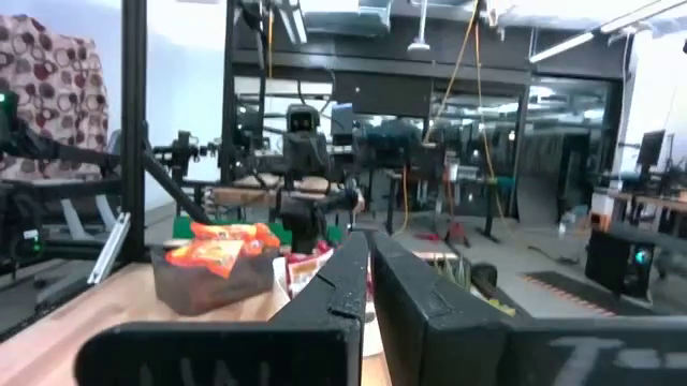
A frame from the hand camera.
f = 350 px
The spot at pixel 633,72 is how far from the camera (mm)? Maybe 4105 millimeters.
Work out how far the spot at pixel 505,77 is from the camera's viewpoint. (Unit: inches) The camera is 169.2 inches from the spot at pixel 505,77.
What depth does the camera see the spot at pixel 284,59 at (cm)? Depth: 411.9 centimeters.
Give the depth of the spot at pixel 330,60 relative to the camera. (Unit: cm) About 416.5 centimeters from the camera.
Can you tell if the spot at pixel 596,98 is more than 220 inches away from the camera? No.
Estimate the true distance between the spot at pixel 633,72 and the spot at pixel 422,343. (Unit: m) About 5.505 meters apart.
